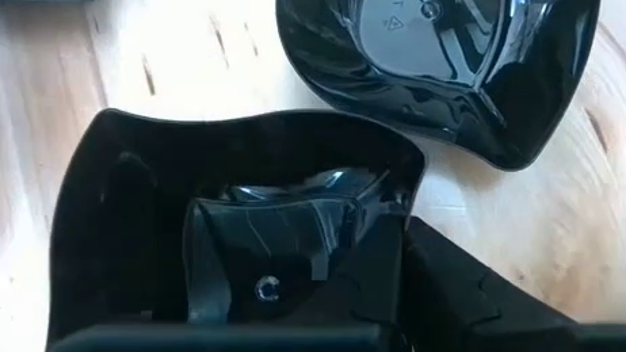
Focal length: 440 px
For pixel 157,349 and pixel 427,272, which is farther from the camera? Pixel 427,272.
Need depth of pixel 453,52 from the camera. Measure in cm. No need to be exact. 12 cm.
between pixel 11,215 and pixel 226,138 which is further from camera Pixel 11,215.
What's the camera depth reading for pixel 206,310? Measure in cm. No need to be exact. 13 cm.
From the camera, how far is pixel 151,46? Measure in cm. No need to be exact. 15 cm.
